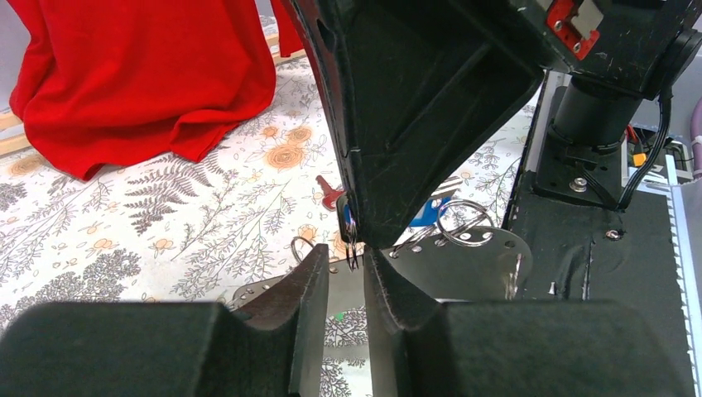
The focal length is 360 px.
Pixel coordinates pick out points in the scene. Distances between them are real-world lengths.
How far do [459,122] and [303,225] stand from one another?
229 millimetres

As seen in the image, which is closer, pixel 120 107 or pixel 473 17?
pixel 473 17

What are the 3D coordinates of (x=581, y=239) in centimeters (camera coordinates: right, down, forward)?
(18.8, 3.1, 29.0)

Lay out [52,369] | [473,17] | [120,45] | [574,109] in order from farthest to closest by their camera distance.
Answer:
[120,45]
[574,109]
[473,17]
[52,369]

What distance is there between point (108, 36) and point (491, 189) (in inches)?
17.13

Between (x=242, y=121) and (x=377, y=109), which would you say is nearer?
(x=377, y=109)

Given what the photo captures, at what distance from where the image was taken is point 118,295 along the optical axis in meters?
0.29

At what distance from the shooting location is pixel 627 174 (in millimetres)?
339

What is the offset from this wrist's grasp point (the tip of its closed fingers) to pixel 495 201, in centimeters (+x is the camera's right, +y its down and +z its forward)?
(13.5, -2.0, 18.2)

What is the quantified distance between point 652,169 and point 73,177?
0.61 metres

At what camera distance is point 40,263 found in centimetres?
31.7

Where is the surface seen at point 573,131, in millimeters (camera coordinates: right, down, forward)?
(221, -70, 353)

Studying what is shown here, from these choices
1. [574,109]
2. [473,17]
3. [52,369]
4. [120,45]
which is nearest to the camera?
[52,369]

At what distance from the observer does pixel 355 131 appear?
107 millimetres

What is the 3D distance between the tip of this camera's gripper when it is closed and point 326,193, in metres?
0.21

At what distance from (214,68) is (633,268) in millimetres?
465

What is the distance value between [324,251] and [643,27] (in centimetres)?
29.0

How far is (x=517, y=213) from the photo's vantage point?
31.5 centimetres

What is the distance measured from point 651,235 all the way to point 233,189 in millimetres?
376

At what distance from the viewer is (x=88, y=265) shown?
0.31 meters

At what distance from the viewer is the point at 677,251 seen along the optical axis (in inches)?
10.83

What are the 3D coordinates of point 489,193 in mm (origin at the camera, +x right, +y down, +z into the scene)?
(131, -9, 339)

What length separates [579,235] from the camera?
0.29m

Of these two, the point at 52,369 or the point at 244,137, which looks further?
the point at 244,137

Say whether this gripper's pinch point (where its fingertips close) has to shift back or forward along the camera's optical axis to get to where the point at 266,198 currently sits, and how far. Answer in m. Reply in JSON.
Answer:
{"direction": "forward", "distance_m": 0.206}

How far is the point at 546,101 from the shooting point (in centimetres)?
43.6

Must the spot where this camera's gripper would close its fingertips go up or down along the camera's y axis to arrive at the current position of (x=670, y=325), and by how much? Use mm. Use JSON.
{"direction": "down", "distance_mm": 64}
